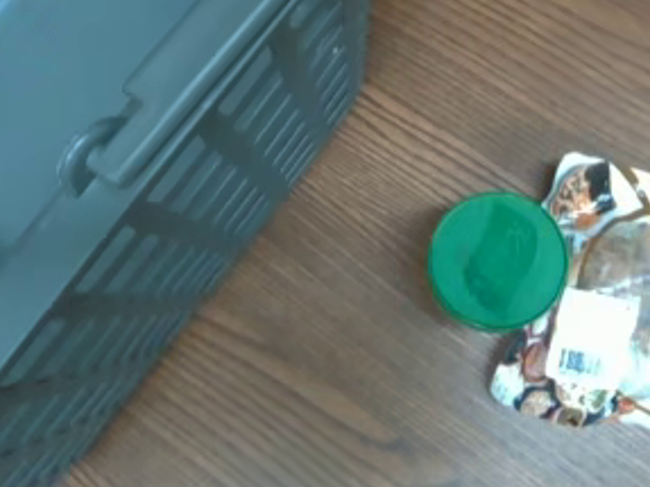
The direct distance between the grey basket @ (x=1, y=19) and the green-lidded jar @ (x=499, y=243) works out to 12.9 in.
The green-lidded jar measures 2.5 in across.
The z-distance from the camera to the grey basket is 17.5 in.
